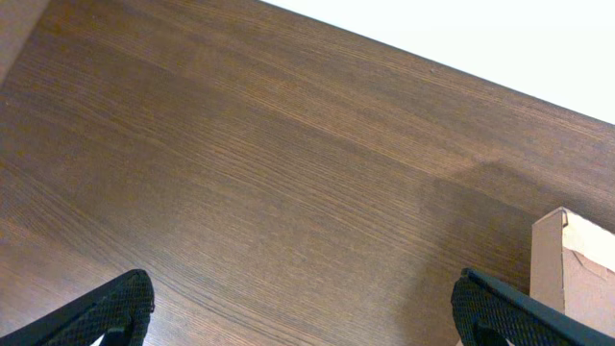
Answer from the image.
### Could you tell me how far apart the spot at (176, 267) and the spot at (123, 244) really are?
The Euclidean distance from the spot at (176, 267) to the spot at (123, 244) measures 7.9 centimeters.

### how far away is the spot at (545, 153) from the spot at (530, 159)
The spot at (530, 159) and the spot at (545, 153) sit about 2.1 centimeters from each other.

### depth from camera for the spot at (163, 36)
Looking through the camera, the spot at (163, 36) is about 45.7 centimeters away.

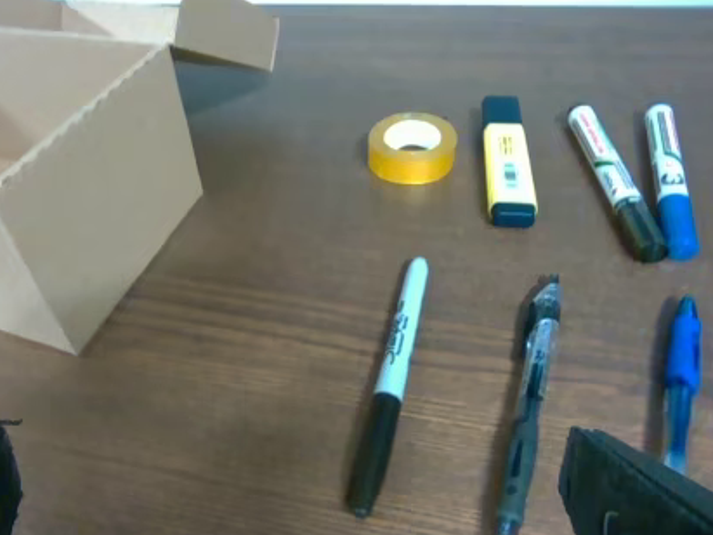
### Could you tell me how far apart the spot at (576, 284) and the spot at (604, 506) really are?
The Euclidean distance from the spot at (576, 284) to the spot at (604, 506) measures 22.5 centimeters.

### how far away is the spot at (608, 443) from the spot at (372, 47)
The spot at (372, 47) and the spot at (608, 443) sit about 45.8 centimeters from each other.

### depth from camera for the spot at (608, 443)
Looking through the camera, the spot at (608, 443) is about 9.0 centimeters away.

